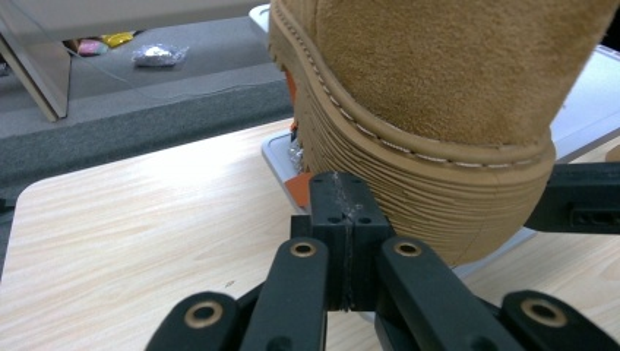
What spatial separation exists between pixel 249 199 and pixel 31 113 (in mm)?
1717

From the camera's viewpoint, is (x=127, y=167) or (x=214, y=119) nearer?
(x=127, y=167)

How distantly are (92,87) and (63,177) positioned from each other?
5.284 ft

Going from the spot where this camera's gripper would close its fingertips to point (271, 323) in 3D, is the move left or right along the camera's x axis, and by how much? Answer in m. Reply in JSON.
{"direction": "left", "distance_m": 0.017}

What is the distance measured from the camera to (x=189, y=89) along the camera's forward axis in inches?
65.38

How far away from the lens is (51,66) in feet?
5.055

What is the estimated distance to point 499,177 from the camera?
0.403 feet

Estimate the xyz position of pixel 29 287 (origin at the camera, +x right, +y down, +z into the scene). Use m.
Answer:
(-0.253, 0.103, 0.287)

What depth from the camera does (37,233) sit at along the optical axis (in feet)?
1.064

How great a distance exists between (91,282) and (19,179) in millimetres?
1303

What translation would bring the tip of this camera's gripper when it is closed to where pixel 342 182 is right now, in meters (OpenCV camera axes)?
(0.002, -0.004, 0.000)

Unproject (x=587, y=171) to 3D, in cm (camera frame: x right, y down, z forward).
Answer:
(12.4, -0.1, 13.9)

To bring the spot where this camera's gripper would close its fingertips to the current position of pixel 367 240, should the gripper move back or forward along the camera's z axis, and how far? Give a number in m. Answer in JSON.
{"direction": "back", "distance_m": 0.032}

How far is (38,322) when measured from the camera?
0.878 ft

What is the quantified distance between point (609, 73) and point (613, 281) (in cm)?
20.2

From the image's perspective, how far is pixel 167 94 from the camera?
5.342 feet

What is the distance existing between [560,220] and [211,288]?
26.5 centimetres

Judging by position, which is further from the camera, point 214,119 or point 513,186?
point 214,119

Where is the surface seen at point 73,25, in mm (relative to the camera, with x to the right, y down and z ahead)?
(-952, -609, 1278)

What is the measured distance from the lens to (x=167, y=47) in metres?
1.899

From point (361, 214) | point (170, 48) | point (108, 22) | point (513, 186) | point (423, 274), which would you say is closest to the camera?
point (423, 274)

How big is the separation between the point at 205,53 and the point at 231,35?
0.278 metres

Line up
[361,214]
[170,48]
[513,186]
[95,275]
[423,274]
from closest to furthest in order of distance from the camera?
1. [423,274]
2. [361,214]
3. [513,186]
4. [95,275]
5. [170,48]

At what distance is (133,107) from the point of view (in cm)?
154.4

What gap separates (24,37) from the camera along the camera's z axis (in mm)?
1246

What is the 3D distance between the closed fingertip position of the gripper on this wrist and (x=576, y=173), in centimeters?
11.2

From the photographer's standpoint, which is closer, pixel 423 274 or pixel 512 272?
pixel 423 274
